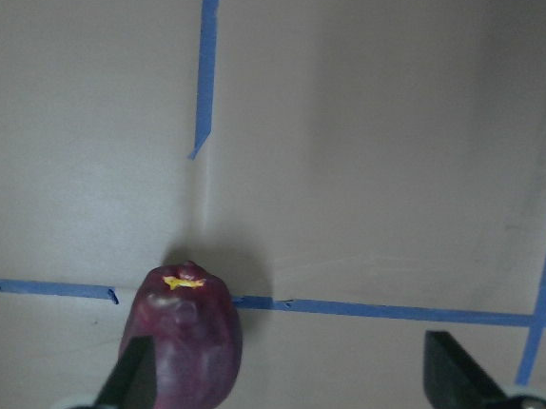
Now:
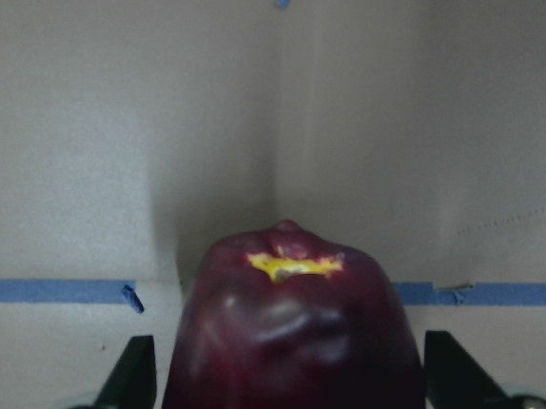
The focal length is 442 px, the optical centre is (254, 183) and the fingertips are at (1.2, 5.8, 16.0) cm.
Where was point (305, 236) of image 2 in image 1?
[196, 269]
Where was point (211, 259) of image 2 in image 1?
[147, 278]
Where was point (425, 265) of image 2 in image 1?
[267, 288]
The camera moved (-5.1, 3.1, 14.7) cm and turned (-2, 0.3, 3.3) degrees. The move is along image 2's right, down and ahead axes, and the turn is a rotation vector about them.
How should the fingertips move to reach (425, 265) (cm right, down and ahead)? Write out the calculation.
Match in image 1: (267, 288)
Lens distortion: small
With the camera's turn undone = (267, 288) rotated by (2, -0.3, -3.3) degrees = (270, 271)
Disparity in x = 270 - 425 = -155 px
Pixels from centre = 270 - 254 = 16 px
Depth = (focal length * move right - pixels from centre * move ahead) / disparity = (442 * (-5.1) - 16 * 14.7) / (-155) = (-2254.2 - 235.2) / (-155) = -2489.4 / (-155) = 16.1 cm
Right of the camera = (x - centre x) * depth / focal length = (425 - 254) * 16.1 / 442 = 6.2 cm
Down from the camera = (y - centre y) * depth / focal length = (265 - 183) * 16.1 / 442 = 3.0 cm
From the fingertips = (right, down, depth) - fingertips = (6.2, 3.0, 16.1) - (1.2, 5.8, 16.0) = (5.0, -2.8, 0.1) cm
Between the fingers? no
